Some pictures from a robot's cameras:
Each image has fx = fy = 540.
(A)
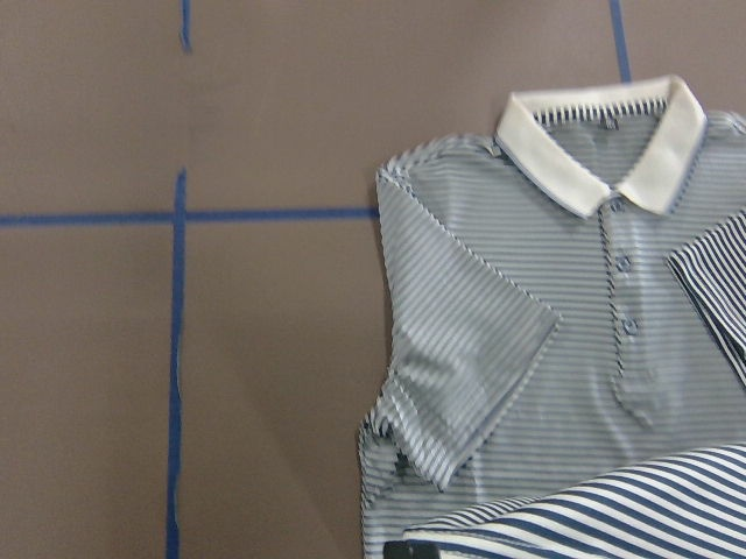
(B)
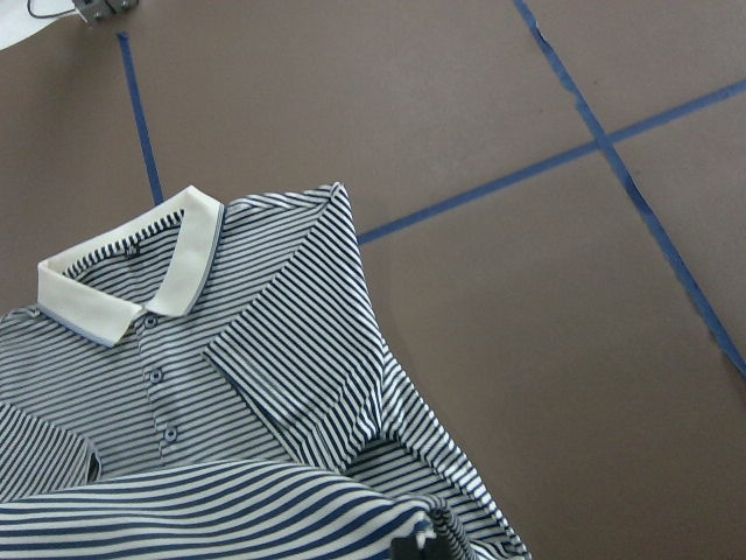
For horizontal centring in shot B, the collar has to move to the right.
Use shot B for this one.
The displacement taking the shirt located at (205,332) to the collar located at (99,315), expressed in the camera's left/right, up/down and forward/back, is 0.097 m to the left, 0.012 m up and 0.023 m forward.
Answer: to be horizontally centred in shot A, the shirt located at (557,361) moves left.
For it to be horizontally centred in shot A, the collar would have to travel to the left.
